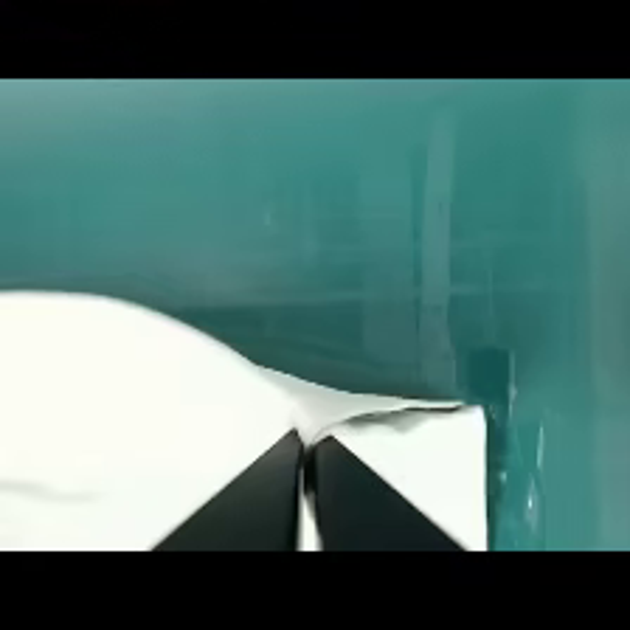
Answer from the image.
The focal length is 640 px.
### What is the distance between the camera and the spot at pixel (333, 310)?
0.359 metres, roughly.

### Which of the spot at pixel (628, 476) and the spot at pixel (350, 462) is at the front, depth-wise?
Should be the spot at pixel (350, 462).

### For this image, determine the depth of the spot at pixel (341, 513).
Roughly 0.117 metres.

### distance camera the spot at pixel (355, 462)
Depth: 0.140 metres.

